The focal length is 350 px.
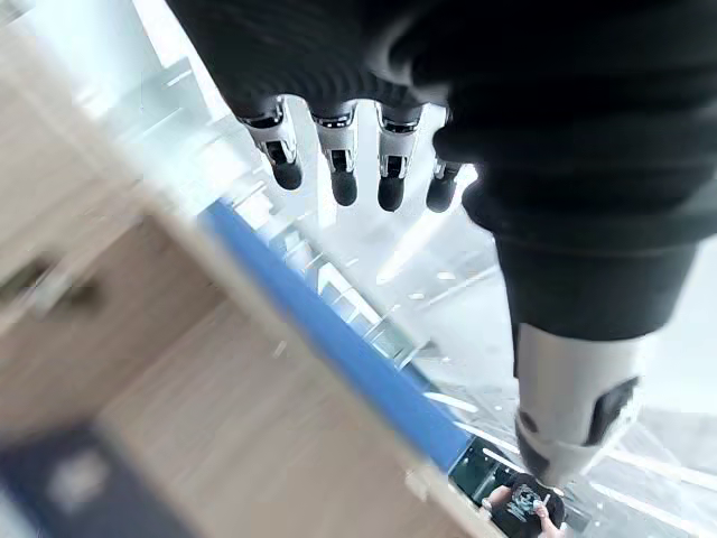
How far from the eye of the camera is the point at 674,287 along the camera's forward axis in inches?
2.65

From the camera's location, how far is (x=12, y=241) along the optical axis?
0.908 feet

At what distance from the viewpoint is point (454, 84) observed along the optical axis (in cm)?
5.9

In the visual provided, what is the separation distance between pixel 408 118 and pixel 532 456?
113 mm

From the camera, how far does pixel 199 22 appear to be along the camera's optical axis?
0.219ft

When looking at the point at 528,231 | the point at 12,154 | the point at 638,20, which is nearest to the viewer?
the point at 638,20

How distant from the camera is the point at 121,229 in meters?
0.34

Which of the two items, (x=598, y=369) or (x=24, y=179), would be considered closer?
(x=598, y=369)

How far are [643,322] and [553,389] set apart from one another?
0.02 meters

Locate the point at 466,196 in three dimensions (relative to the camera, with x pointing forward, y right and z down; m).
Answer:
(0.073, 0.021, -0.019)

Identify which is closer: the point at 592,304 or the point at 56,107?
the point at 592,304

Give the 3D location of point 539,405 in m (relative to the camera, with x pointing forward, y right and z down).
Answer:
(0.084, 0.042, 0.028)

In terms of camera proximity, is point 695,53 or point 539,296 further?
point 539,296

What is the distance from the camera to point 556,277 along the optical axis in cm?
6.8

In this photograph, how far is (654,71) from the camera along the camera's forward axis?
0.05 meters

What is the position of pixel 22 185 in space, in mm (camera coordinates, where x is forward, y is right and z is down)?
(256, -252, -76)

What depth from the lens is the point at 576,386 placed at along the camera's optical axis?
7.8 cm

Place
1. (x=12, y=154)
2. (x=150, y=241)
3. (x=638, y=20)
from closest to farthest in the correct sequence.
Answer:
(x=638, y=20)
(x=12, y=154)
(x=150, y=241)

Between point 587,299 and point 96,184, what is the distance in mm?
360

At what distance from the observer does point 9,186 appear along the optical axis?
25.1 centimetres

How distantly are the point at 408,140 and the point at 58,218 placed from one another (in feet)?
1.00

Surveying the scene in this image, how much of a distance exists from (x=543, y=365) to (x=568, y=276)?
0.98 inches

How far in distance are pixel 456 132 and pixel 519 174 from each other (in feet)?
0.04
